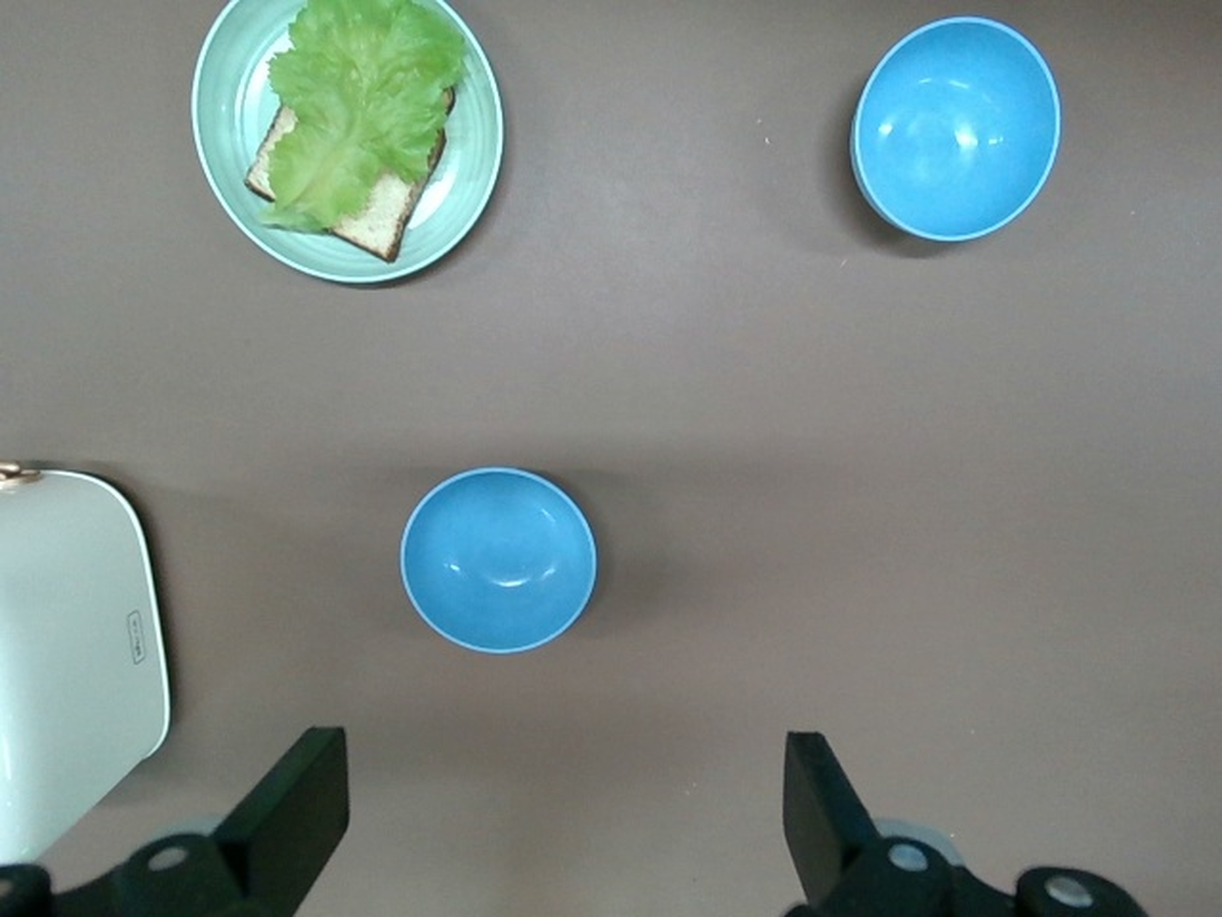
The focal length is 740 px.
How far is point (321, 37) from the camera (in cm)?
45.5
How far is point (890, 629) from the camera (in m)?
0.588
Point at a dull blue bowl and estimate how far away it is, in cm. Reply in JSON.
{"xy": [499, 560], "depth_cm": 55.8}
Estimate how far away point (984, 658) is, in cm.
59.6
